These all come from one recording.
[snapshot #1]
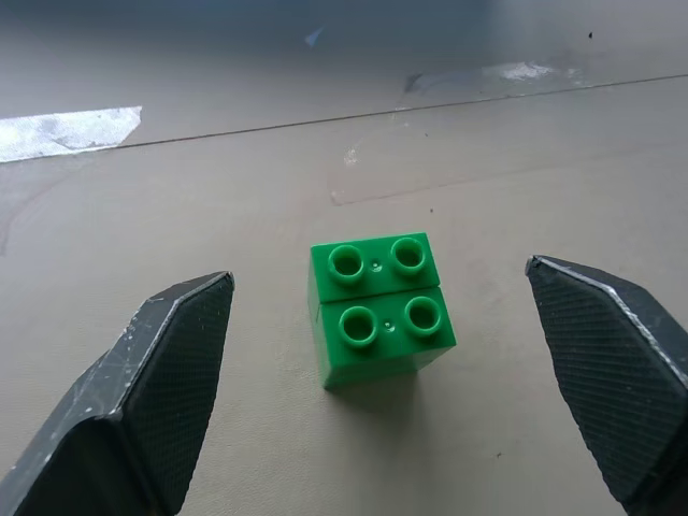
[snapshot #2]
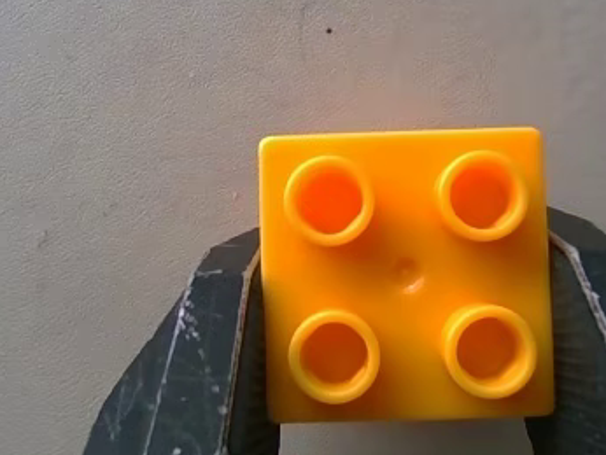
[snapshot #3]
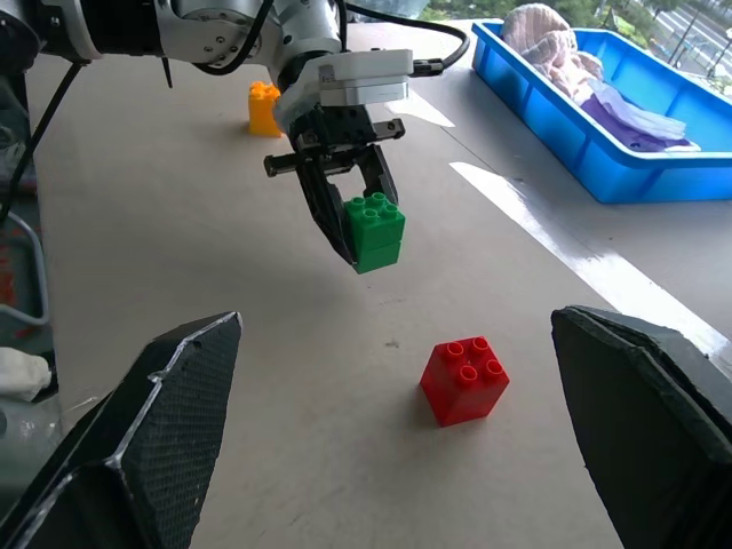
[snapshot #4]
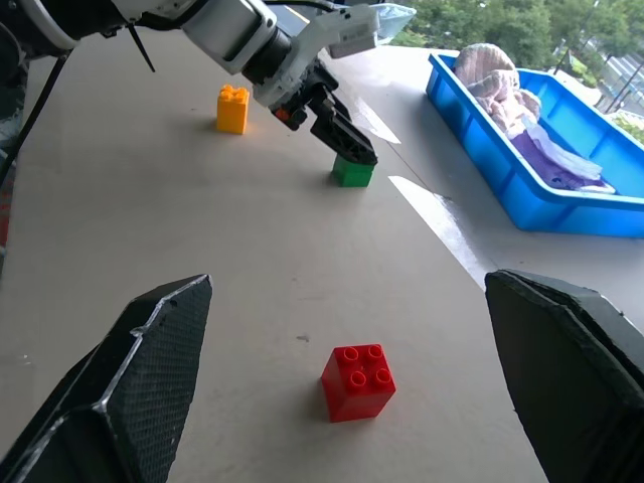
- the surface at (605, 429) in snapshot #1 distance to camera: 0.073 metres
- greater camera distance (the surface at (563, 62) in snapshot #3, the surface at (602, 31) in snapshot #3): The surface at (602, 31) in snapshot #3
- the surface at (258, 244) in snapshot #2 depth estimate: 0.092 metres
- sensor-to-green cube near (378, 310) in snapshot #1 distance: 0.104 metres
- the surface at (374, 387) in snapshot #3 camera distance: 0.248 metres
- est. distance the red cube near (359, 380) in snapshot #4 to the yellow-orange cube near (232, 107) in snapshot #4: 0.302 metres
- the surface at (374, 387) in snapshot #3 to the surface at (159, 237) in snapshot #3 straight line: 0.180 metres
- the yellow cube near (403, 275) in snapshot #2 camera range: 0.082 metres
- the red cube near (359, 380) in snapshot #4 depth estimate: 0.216 metres
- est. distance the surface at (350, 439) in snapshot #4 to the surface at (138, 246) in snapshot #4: 0.200 metres
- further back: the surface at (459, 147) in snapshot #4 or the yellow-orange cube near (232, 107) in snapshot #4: The surface at (459, 147) in snapshot #4
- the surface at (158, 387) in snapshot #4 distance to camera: 0.070 metres
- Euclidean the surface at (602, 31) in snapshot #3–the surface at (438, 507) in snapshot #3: 0.691 metres
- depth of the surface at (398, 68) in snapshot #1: 0.192 metres
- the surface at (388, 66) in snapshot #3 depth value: 0.235 metres
